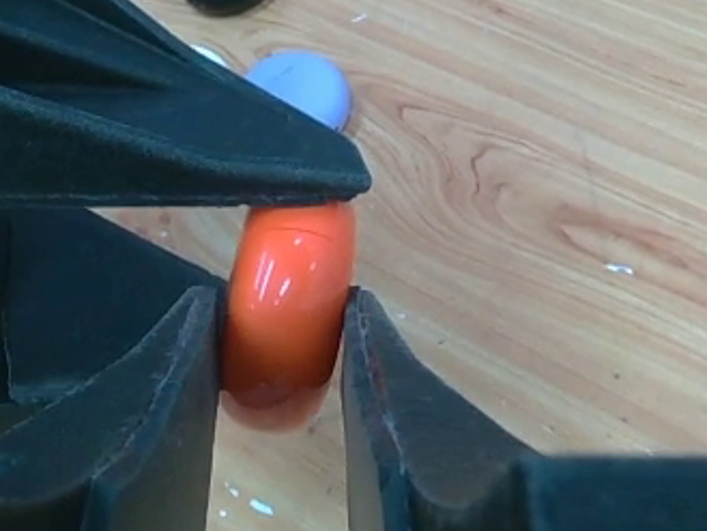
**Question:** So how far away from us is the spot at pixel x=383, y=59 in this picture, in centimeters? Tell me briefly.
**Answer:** The spot at pixel x=383, y=59 is at a depth of 36.7cm.

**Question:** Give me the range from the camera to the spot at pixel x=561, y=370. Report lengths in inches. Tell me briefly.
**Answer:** Along the camera's viewing axis, the spot at pixel x=561, y=370 is 11.5in out.

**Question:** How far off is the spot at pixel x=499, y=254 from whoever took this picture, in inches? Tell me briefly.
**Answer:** Relative to the camera, the spot at pixel x=499, y=254 sits at a depth of 12.5in.

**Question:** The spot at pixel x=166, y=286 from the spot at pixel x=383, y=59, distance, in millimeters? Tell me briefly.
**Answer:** The spot at pixel x=166, y=286 and the spot at pixel x=383, y=59 are 213mm apart.

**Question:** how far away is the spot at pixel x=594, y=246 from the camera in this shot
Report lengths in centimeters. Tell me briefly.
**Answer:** The z-distance from the camera to the spot at pixel x=594, y=246 is 31.3cm.

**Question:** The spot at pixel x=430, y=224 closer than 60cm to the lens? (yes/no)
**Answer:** yes

